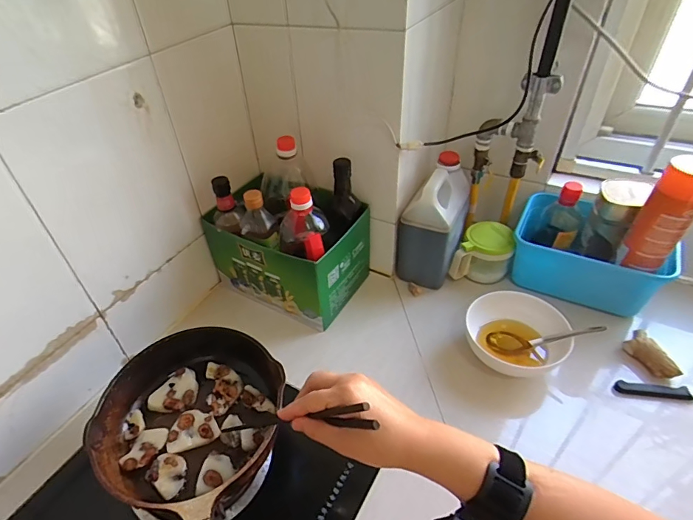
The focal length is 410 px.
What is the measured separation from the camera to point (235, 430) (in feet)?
1.762

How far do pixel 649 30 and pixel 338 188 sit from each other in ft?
1.975

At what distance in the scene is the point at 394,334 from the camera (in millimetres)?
752

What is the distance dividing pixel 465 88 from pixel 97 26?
2.071ft

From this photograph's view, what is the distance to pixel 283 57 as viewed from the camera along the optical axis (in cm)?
67.5

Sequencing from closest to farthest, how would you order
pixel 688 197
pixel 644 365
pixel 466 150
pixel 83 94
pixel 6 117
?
pixel 6 117
pixel 83 94
pixel 688 197
pixel 644 365
pixel 466 150

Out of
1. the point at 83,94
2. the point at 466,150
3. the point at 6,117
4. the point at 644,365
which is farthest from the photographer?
the point at 466,150

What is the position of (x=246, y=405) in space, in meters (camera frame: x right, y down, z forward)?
(-0.141, 0.204, 0.569)

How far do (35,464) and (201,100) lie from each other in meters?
0.693

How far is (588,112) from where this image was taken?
0.799 m

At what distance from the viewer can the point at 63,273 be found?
22.01 inches

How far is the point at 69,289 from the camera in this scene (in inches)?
22.49

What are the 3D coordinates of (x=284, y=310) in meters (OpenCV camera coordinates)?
(-0.120, 0.096, 0.777)

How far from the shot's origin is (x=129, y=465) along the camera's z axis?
0.506 metres

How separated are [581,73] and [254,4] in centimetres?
55.1

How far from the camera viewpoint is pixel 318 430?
381 millimetres

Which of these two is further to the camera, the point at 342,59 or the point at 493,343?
the point at 493,343

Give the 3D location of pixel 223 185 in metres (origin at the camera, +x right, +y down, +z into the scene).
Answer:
(-0.217, -0.131, 0.709)

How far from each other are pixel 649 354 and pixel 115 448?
79.5 centimetres

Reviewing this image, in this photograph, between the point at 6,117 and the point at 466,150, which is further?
the point at 466,150

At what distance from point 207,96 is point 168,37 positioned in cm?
15.0

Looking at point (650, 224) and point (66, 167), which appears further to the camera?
point (650, 224)

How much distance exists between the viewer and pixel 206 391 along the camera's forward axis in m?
0.591
